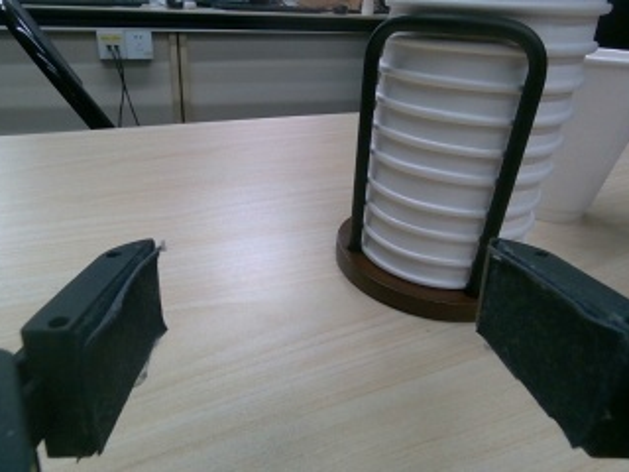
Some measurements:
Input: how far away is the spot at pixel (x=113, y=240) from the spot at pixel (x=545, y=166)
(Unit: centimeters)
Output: 23.2 cm
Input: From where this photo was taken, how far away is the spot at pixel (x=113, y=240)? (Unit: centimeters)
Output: 25.0 cm
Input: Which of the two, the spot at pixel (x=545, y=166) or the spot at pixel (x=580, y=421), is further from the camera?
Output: the spot at pixel (x=545, y=166)
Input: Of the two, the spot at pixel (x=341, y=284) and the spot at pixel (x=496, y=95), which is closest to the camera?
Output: the spot at pixel (x=496, y=95)
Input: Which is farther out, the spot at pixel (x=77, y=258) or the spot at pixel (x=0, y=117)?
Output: the spot at pixel (x=0, y=117)
